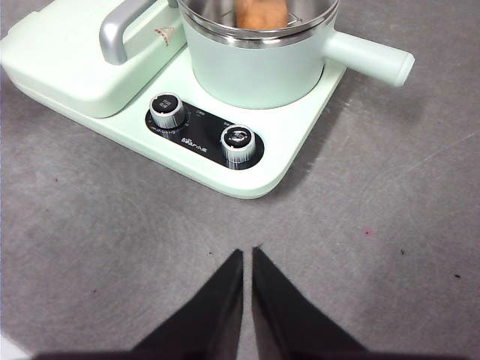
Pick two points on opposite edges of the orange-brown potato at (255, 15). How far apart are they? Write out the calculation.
True span ≈ 5.2 cm
Edges: (236, 15), (287, 15)
Span in pixels = 287 - 236 = 51 px
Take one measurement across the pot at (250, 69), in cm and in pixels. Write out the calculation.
True span ≈ 20.9 cm
Edges: (191, 54), (410, 54)
Span in pixels = 410 - 191 = 219 px
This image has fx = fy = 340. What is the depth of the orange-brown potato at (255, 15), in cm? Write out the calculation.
Distance from the camera = focal length × true span / span in pixels = 340 × 5.2 / 51 = 34.7 cm
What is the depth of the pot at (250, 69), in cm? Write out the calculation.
Distance from the camera = focal length × true span / span in pixels = 340 × 20.9 / 219 = 32.4 cm
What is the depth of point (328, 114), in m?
0.43
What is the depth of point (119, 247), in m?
0.35
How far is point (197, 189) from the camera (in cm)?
37.8
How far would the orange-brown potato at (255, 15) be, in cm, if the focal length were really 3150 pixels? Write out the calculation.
Distance from the camera = focal length × true span / span in pixels = 3150 × 5.2 / 51 = 321.2 cm
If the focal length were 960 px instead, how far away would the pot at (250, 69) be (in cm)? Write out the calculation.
Distance from the camera = focal length × true span / span in pixels = 960 × 20.9 / 219 = 91.6 cm
